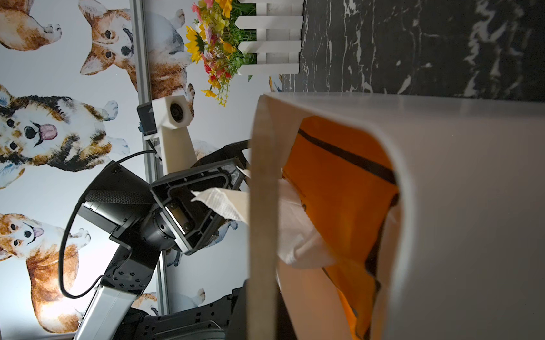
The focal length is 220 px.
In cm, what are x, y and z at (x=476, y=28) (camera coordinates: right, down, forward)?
(9.9, -6.5, 11.0)

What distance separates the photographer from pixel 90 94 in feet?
2.071

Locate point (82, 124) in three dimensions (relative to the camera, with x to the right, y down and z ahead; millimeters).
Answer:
(-589, -131, 637)

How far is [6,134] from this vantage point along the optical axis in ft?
2.014

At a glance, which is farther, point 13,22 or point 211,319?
point 13,22

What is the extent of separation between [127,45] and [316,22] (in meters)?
0.613

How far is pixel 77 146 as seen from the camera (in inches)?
25.22

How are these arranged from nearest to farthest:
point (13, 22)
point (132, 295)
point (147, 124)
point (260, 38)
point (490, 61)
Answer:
1. point (490, 61)
2. point (147, 124)
3. point (132, 295)
4. point (260, 38)
5. point (13, 22)

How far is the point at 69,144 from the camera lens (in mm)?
637

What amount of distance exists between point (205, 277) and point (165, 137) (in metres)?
0.648

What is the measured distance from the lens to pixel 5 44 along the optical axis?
59.3cm

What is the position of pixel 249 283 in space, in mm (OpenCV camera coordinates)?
(-7, 31, 64)

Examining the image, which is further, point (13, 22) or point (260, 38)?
point (13, 22)

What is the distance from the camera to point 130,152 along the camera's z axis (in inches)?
25.96

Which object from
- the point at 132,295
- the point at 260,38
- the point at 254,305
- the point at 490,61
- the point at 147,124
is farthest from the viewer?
the point at 260,38

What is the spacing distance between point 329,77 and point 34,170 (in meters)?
0.893

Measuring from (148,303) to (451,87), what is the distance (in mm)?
911

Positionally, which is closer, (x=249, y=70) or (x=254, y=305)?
(x=254, y=305)

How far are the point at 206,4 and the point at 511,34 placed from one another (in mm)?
407

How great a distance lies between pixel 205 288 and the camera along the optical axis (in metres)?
0.742

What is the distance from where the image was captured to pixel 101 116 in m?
0.640

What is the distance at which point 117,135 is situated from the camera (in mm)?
650

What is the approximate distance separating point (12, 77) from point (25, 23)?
0.506 ft
